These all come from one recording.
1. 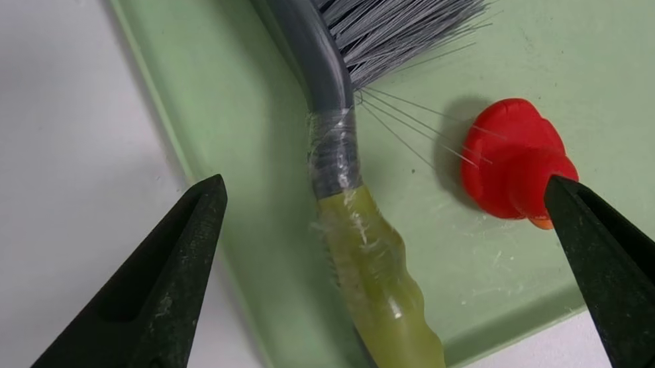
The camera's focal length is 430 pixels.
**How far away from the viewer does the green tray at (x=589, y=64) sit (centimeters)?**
Around 19 cm.

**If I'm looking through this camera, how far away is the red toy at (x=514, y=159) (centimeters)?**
Around 16 cm.

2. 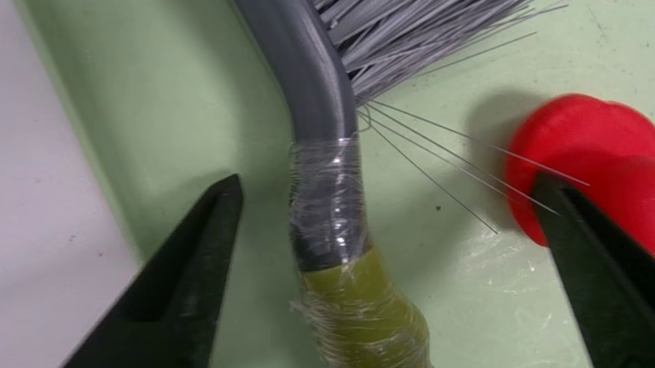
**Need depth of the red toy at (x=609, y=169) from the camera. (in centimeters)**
Around 12 cm.

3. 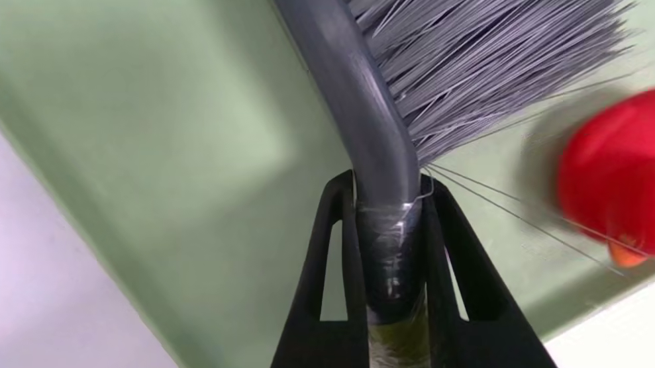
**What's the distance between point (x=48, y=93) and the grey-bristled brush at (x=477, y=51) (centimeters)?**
Around 14 cm.

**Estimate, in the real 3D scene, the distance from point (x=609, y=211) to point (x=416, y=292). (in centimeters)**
Around 6 cm.

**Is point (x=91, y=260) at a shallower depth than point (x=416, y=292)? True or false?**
False.

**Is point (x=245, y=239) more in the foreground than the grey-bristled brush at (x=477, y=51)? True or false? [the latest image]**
False.

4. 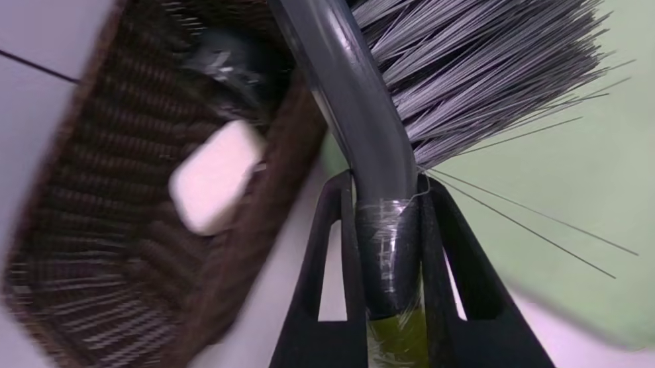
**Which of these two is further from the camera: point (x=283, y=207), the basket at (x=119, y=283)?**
The basket at (x=119, y=283).

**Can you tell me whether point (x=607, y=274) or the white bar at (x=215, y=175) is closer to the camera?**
Point (x=607, y=274).

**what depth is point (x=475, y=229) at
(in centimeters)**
Around 28 cm.

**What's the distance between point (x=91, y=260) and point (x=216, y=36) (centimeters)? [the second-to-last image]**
Around 9 cm.

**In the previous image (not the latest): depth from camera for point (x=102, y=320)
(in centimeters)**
Around 16 cm.

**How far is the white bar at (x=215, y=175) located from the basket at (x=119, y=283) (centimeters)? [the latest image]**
Around 15 cm.

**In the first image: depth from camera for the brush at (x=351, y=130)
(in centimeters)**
Around 15 cm.

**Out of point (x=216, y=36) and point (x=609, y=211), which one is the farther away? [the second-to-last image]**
Point (x=216, y=36).

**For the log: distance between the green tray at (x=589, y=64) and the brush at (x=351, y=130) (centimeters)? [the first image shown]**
Around 13 cm.

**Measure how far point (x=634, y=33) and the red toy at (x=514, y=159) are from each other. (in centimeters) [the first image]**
Around 10 cm.

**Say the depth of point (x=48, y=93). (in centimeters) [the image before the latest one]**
Around 15 cm.

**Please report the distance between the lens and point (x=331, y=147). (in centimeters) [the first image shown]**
Around 15 cm.

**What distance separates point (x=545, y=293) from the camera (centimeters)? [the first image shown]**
Around 19 cm.

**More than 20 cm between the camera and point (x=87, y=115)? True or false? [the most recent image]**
True.

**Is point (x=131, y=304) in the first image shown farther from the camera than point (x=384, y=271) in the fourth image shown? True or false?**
False.

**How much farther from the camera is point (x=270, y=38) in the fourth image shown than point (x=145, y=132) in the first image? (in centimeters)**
14 cm.

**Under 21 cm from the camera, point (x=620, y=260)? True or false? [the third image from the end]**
True.

